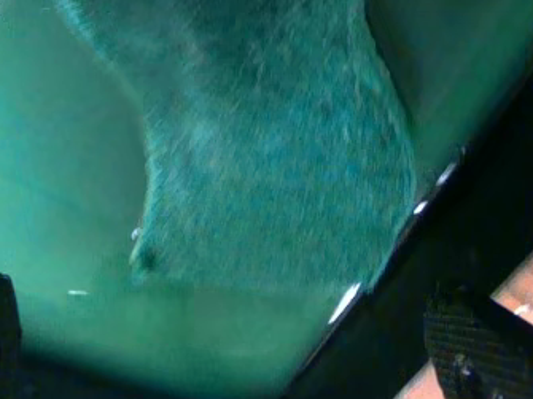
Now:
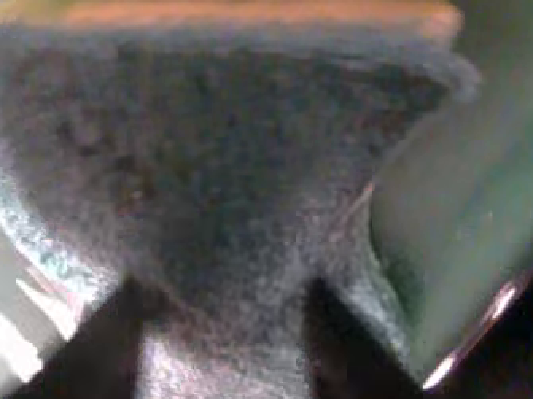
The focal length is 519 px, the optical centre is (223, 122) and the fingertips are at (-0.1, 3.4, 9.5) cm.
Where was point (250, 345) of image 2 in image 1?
[260, 90]
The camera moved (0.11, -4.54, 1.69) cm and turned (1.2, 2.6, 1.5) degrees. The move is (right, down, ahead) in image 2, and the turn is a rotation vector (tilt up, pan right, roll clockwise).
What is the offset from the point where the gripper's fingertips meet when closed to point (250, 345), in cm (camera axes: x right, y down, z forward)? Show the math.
Same point in image 1: (260, 90)
Lens distortion: small
Corrected for the turn = (260, 90) rotated by (-1.2, -2.6, -1.5) degrees = (236, 100)
Parallax in y = 100 - 345 = -245 px
Pixels from centre = 100 - 122 = -22 px
Depth = (focal length * move down - pixels from centre * move ahead) / parallax = (519 * (-4.54) - (-22) * 1.69) / (-245) = (-2356.26 - (-37.18)) / (-245) = -2319.08 / (-245) = 9.5 cm
Right of the camera = (x - centre x) * depth / focal length = (250 - 223) * 9.5 / 519 = 0.5 cm
Down from the camera = (y - centre y) * depth / focal length = (345 - 122) * 9.5 / 519 = 4.1 cm
Offset = (right, down, depth) - fingertips = (0.5, 4.1, 9.5) - (-0.1, 3.4, 9.5) = (0.6, 0.7, 0.0) cm
Is that point where the fingertips would close? yes
